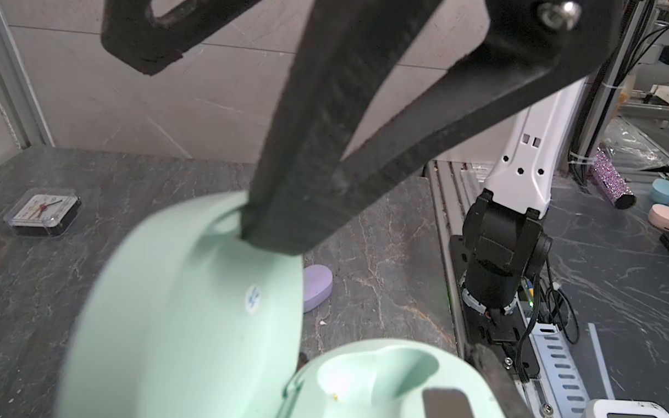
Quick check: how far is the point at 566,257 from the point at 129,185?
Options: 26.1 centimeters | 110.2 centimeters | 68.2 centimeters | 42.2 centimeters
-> 68.2 centimeters
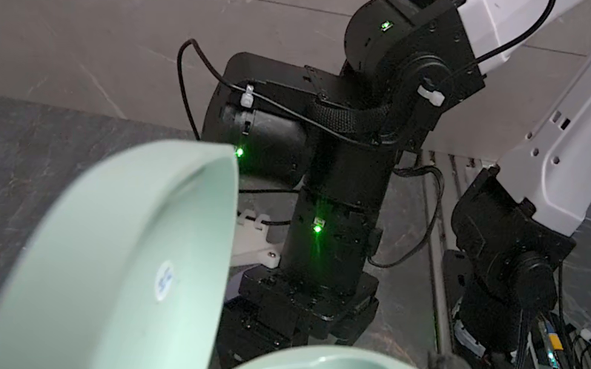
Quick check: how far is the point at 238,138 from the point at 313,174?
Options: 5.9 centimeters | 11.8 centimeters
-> 5.9 centimeters
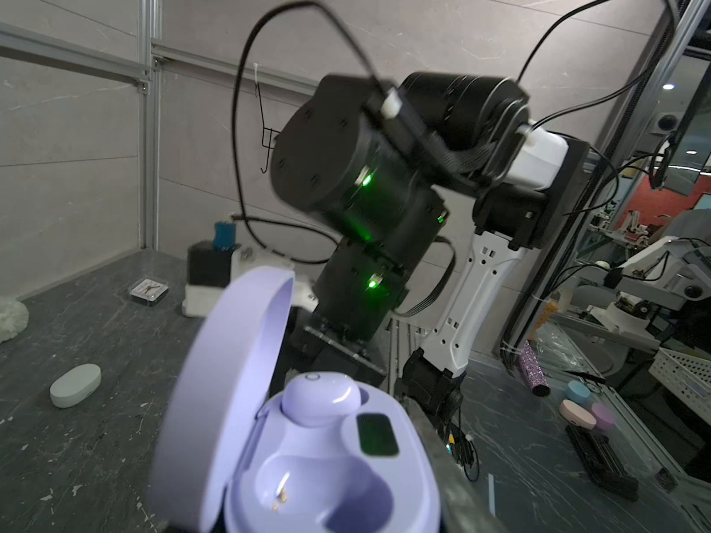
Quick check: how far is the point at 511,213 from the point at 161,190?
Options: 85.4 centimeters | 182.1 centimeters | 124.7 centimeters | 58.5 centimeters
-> 85.4 centimeters
